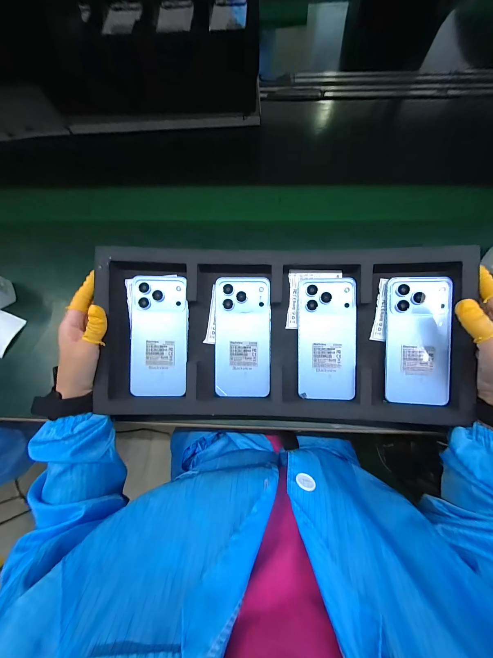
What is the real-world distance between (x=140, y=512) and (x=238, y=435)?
24.4cm

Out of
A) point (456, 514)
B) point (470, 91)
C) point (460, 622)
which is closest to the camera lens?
point (460, 622)

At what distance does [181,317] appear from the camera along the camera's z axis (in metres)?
0.325

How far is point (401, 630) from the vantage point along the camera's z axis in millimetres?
157

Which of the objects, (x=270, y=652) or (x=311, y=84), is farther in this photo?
(x=311, y=84)

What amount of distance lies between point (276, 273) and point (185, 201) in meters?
0.521

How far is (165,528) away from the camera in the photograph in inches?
8.41

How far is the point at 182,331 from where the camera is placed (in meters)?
0.326

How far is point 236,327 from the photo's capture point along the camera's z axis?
32.8 cm

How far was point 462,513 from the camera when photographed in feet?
0.915

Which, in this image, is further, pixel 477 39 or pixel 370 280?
pixel 477 39

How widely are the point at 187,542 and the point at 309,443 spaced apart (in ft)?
1.059

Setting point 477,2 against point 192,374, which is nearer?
point 192,374

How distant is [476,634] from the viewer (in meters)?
0.158

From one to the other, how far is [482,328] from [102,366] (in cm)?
44.0

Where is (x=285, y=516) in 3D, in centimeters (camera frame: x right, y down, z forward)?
(3.6, 17.1, 21.5)

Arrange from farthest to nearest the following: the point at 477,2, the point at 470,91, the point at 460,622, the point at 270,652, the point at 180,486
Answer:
1. the point at 477,2
2. the point at 470,91
3. the point at 180,486
4. the point at 460,622
5. the point at 270,652

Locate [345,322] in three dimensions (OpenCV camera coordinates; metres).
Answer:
(0.133, -0.009, 0.317)

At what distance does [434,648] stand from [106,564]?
23.8 centimetres

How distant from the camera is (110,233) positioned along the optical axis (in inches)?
22.49

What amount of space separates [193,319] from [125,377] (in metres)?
0.120

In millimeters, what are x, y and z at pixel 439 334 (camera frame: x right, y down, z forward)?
(245, 7, 300)

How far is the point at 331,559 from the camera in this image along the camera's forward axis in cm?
18.4
